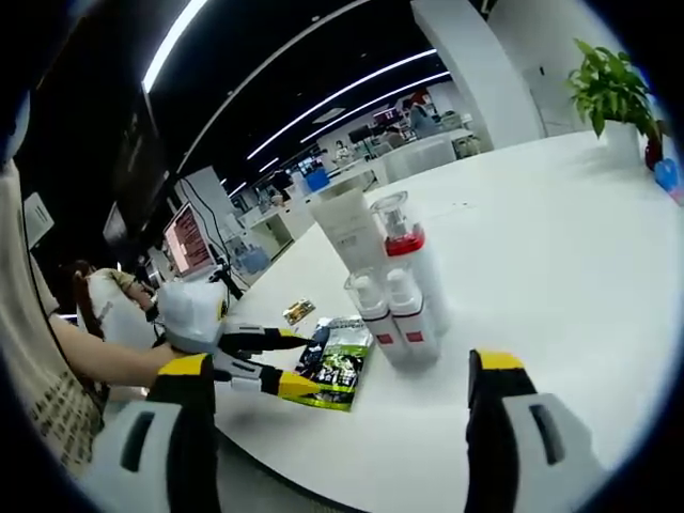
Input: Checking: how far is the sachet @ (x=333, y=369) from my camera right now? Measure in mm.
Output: 265 mm.
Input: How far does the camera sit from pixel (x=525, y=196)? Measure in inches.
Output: 14.4 in.
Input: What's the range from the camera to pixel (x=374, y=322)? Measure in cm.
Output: 20.1 cm.
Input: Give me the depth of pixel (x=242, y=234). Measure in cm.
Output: 371.9 cm.
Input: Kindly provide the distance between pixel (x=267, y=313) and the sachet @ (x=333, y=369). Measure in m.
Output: 0.297 m.
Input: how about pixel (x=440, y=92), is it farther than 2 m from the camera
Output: Yes.
